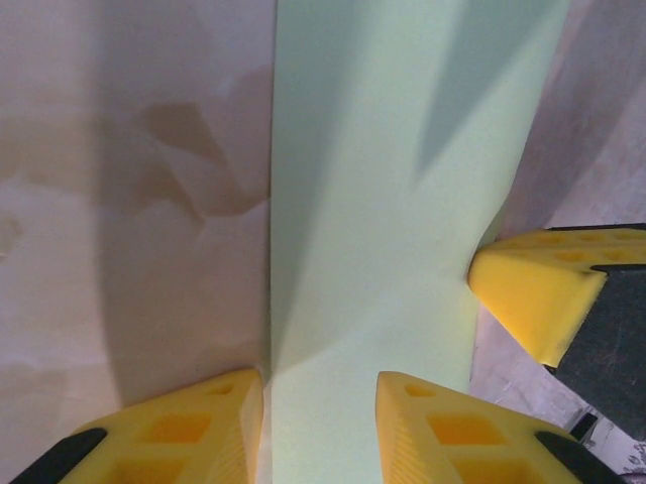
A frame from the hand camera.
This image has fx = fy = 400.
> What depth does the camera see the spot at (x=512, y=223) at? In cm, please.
Roughly 15.6 cm.
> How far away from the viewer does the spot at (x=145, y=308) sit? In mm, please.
Roughly 70 mm.
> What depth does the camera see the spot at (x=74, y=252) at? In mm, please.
Roughly 60 mm.
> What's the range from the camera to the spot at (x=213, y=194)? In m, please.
Roughly 0.072 m.
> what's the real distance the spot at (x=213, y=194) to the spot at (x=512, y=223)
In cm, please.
Roughly 12.7 cm.
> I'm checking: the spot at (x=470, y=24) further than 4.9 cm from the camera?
Yes.
